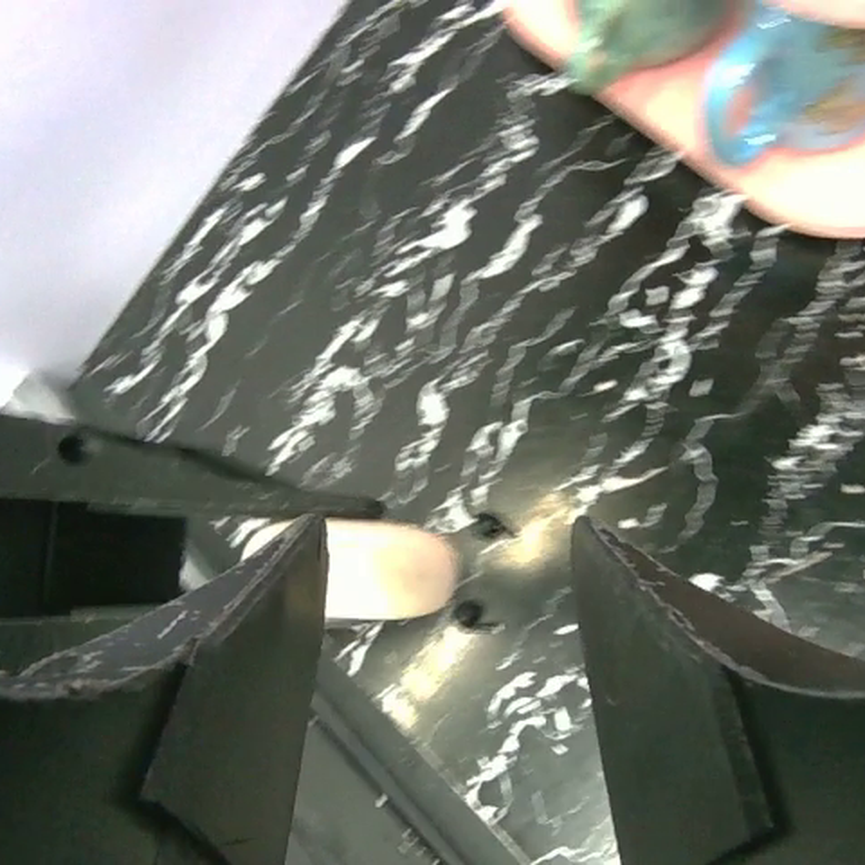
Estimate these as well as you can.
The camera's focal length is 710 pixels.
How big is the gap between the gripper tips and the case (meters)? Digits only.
0.025
